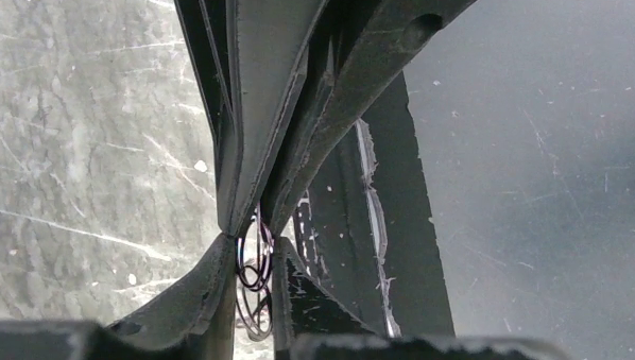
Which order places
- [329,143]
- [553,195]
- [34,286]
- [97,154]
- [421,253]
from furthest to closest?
[553,195] > [421,253] > [97,154] > [34,286] > [329,143]

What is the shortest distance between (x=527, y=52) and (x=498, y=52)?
0.100 feet

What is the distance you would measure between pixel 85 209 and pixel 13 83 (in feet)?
0.42

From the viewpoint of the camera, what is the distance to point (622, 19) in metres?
0.50

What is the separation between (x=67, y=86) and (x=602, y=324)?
504mm

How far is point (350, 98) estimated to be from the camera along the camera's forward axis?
0.338ft

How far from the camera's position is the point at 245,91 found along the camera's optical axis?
0.315 ft

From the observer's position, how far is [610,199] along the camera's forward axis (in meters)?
0.45

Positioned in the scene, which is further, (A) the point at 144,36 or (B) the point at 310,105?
(A) the point at 144,36

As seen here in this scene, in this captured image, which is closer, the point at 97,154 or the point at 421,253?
the point at 97,154

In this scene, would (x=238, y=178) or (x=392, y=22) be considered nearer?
(x=392, y=22)

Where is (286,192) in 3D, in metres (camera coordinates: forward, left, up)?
(0.122, 0.009, -0.003)

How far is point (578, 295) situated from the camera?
0.41m

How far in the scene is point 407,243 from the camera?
394 mm

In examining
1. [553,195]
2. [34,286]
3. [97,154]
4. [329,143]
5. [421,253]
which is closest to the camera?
[329,143]

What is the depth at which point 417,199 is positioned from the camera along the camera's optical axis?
406 millimetres

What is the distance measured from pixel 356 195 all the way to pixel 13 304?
28.5cm

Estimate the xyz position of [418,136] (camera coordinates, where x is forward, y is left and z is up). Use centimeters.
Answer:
(42.2, -9.0, 3.9)

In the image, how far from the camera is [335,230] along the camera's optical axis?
38.8 centimetres

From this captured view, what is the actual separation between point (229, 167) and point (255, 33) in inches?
2.05

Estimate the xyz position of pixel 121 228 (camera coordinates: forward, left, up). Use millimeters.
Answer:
(354, 157, -39)

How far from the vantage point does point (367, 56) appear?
9.4cm

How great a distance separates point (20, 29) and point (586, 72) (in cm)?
53.2
